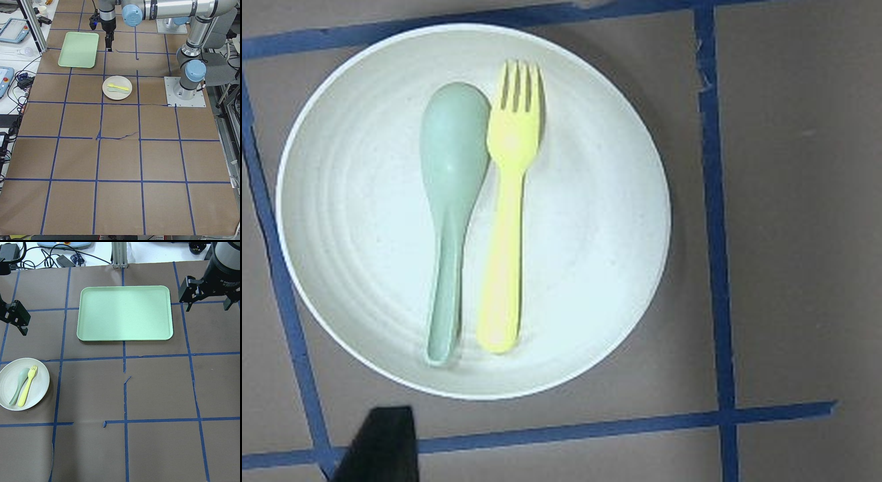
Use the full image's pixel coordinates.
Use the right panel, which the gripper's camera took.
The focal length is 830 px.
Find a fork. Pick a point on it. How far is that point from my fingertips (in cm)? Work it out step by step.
Where the fingertips would meet: pixel (663, 425), depth ≈ 15.9 cm
Fork: pixel (507, 227), depth ≈ 43.4 cm
Ahead = object depth - fingertip depth = 43.4 - 15.9 = 27.5 cm
Right of the fingertips ≈ -6.2 cm
Down from the fingertips ≈ -3.7 cm
Total distance = √(ahead² + right² + down²) = √(27.5² + (-6.2)² + (-3.7)²) = 28.4 cm
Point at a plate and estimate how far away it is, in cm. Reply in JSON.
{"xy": [593, 251], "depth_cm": 44.9}
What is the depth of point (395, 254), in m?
0.46
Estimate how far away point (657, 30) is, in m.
0.42
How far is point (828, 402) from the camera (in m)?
0.48
